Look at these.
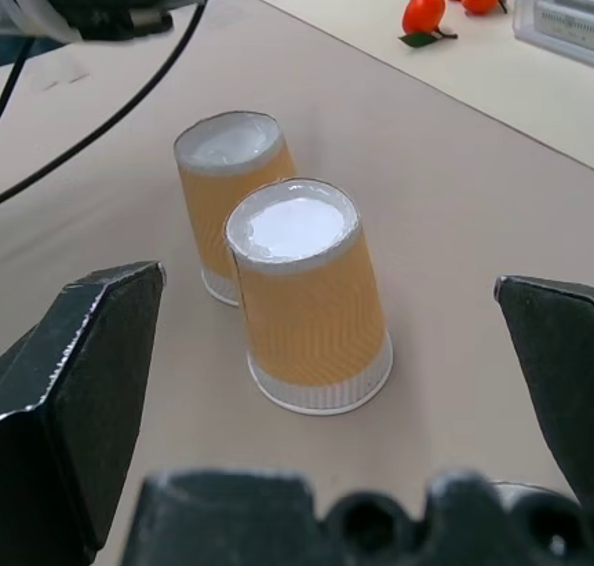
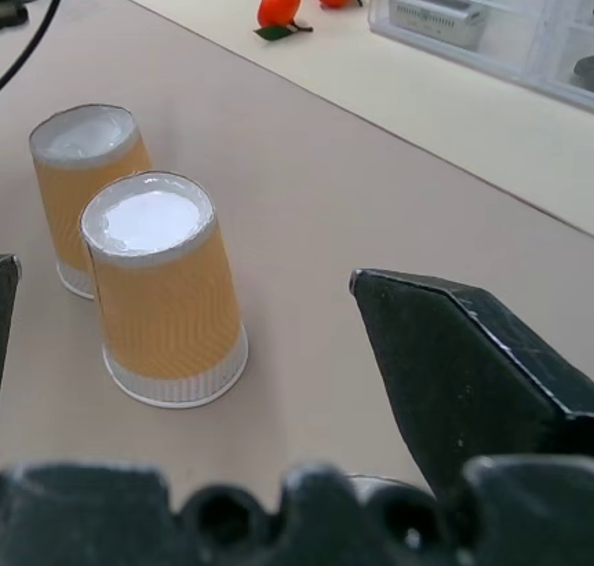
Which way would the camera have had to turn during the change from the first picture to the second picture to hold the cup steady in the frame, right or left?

left

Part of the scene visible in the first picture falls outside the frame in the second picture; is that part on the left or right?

left

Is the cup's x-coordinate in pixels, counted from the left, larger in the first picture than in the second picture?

yes

